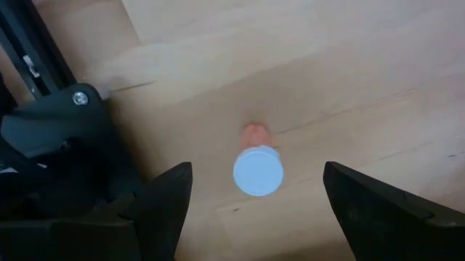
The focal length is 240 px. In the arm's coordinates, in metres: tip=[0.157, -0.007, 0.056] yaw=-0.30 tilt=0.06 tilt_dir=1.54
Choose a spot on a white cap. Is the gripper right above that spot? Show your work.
White cap: at (259, 170)
Spot straight below the gripper: (254, 162)
Offset right in the picture ≈ 0.002 m
Offset up in the picture ≈ -0.004 m
Picture right, in the arm's axes = (cos(yaw), sin(yaw)) = (cos(-0.30), sin(-0.30)) = (0.955, -0.296)
Picture up, in the arm's axes = (-sin(yaw), cos(yaw)) = (0.296, 0.955)
Move = offset right * picture right + offset up * picture up = 0.002 * (0.955, -0.296) + (-0.004) * (0.296, 0.955) = (0.001, -0.004) m
Target = tip + move = (0.157, -0.007) + (0.001, -0.004) = (0.158, -0.011) m
Distance to move = sqrt(0.001^2 + (-0.004)^2) = 0.004 m
Lined up (within 0.02 m)? 0.004 < 0.02, so yes
